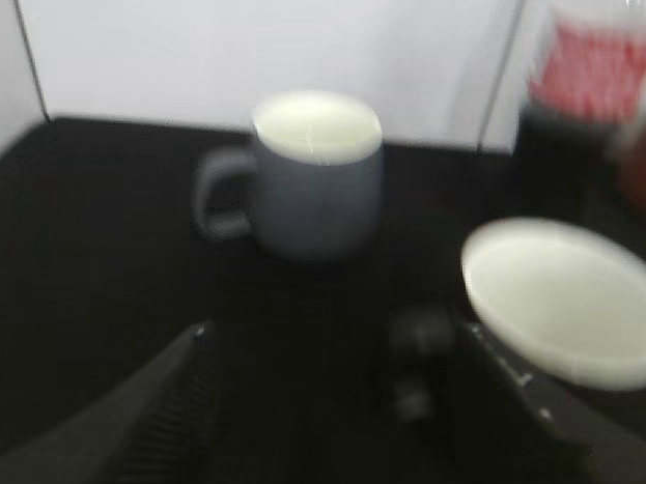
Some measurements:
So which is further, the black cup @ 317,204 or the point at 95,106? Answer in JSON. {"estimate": "point at 95,106"}
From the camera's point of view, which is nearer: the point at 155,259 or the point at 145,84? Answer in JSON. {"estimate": "point at 155,259"}
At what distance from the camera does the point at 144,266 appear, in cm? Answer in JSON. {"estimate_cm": 30.0}
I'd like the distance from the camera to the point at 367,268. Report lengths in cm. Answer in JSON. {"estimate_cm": 31.3}
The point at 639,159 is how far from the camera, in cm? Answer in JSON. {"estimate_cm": 38.6}
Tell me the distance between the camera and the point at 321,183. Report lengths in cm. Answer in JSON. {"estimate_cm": 28.4}
